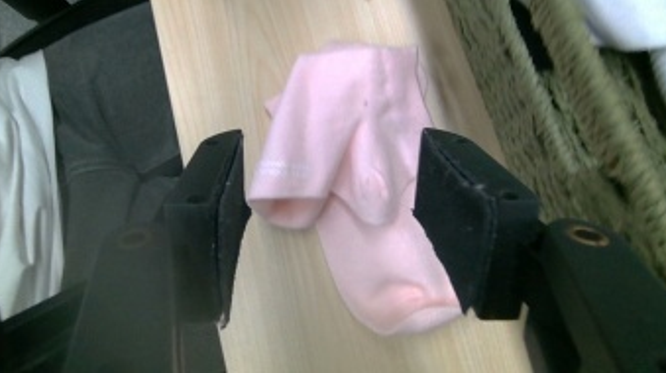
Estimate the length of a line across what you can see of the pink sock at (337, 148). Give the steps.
Actual span: about 16.6 cm
Edges: (322, 51), (365, 325)
Span in pixels = sqrt((365 - 322)^2 + (325 - 51)^2) = 277 px
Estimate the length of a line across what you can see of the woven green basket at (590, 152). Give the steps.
Actual span: about 8.1 cm
Edges: (500, 140), (632, 61)
Span in pixels = sqrt((632 - 500)^2 + (140 - 61)^2) = 154 px
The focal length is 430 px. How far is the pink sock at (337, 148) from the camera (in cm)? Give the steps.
Depth = focal length * actual span / span in pixels = 430 * 16.6 / 277 = 25.8 cm
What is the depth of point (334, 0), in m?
0.28
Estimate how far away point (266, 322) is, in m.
0.26
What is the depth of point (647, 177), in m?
0.12
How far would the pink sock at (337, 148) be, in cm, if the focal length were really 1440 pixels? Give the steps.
Depth = focal length * actual span / span in pixels = 1440 * 16.6 / 277 = 86.3 cm
